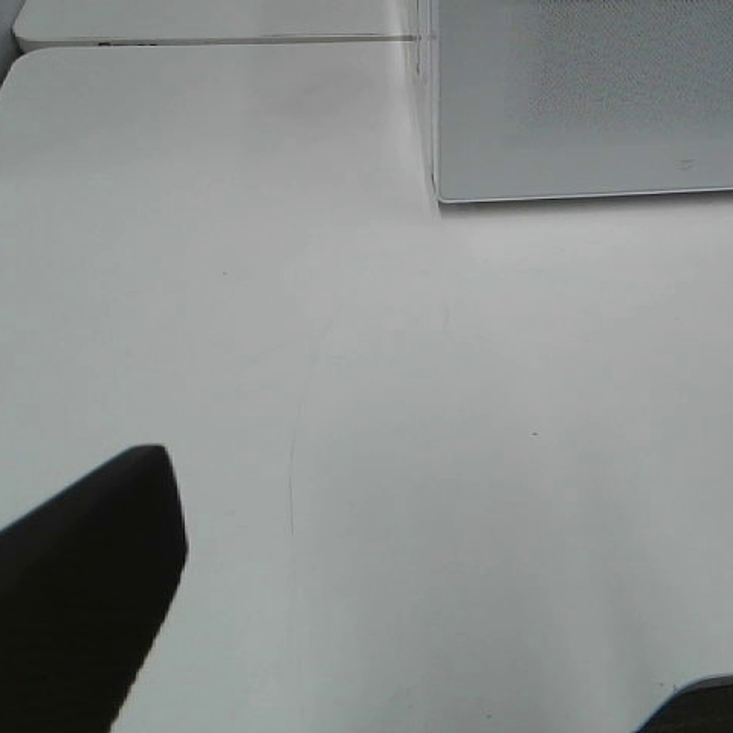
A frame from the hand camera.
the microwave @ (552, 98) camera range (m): 0.454
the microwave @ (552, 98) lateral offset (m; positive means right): 0.051
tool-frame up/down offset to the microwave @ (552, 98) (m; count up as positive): 0.043
